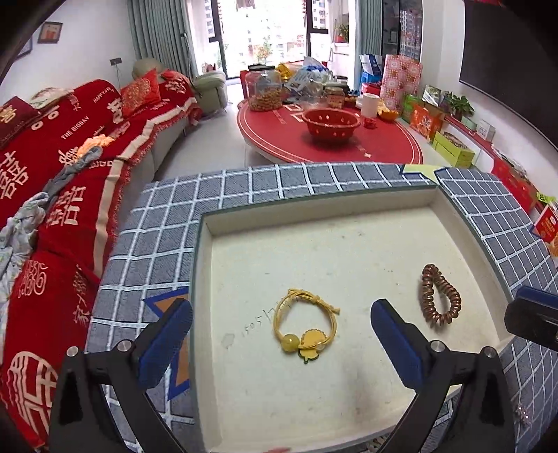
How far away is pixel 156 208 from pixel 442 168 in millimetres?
495

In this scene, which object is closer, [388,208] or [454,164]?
[388,208]

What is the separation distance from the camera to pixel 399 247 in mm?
205

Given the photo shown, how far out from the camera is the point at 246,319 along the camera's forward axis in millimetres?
169

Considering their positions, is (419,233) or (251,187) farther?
(251,187)

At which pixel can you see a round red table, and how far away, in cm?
(279,135), 65.3 cm

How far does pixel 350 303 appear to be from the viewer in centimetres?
17.1

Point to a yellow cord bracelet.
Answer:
[305, 326]

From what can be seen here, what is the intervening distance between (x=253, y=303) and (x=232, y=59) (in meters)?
4.664

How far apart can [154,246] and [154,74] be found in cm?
201.2

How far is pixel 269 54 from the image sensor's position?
303.0cm

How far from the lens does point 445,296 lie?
16.4cm

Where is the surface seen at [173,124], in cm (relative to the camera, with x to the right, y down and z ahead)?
(-79.8, -84.0, 127.9)

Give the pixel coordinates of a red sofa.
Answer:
[52, 174]

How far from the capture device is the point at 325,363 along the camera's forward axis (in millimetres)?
142

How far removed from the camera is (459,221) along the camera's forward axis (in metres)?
0.194

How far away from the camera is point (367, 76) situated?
2116 millimetres

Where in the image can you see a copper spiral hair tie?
[440,300]

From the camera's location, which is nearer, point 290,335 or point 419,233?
point 290,335

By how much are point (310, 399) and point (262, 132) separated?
0.743m

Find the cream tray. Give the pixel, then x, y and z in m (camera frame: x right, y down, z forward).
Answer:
(349, 209), at (0.075, -0.032, 0.229)

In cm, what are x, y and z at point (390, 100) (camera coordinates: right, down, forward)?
(119.4, -151.6, 178.4)
